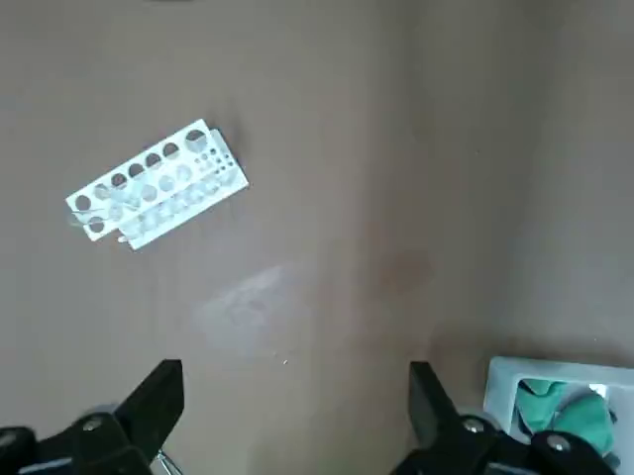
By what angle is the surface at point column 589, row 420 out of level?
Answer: About 16 deg.
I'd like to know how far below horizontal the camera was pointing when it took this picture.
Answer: About 83 deg.
